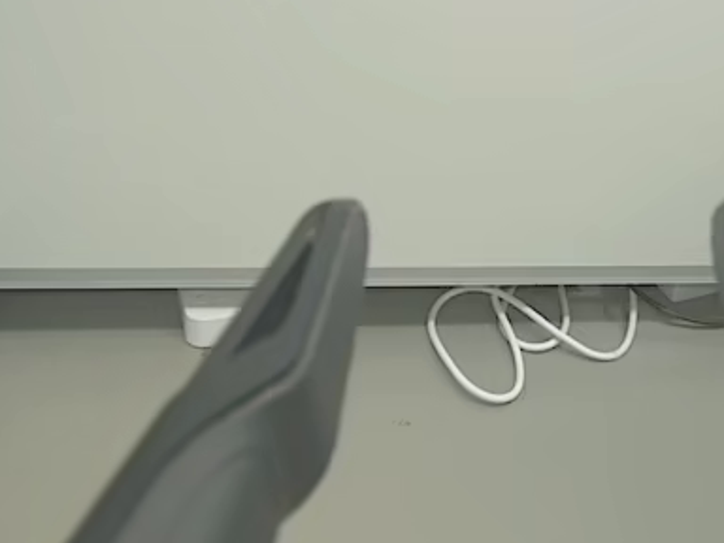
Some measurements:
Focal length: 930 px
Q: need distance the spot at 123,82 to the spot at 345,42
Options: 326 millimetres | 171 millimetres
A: 171 millimetres
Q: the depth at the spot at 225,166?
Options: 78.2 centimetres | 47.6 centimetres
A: 78.2 centimetres
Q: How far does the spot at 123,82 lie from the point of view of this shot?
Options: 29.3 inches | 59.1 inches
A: 29.3 inches
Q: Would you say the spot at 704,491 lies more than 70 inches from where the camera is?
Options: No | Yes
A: No
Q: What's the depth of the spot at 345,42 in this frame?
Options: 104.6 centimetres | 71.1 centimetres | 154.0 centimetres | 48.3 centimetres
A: 71.1 centimetres
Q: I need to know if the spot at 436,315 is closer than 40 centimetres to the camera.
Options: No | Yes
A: No
